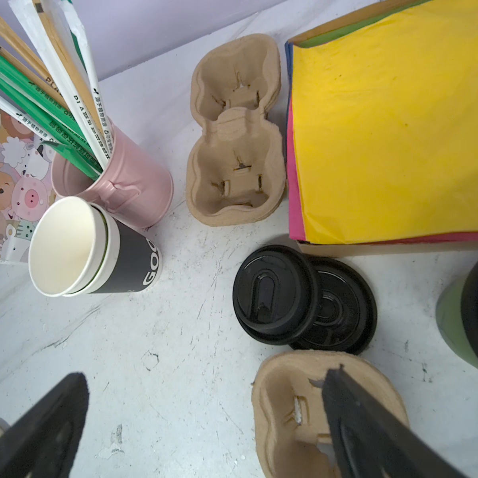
1. From the camera's perspective, is 'to the right of the black lid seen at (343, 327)' a wrong description of where the cup is?
Yes
2. If someone who confuses left with right were asked to point at the object on the right here, which would they point at, the black lid or the cup?
The cup
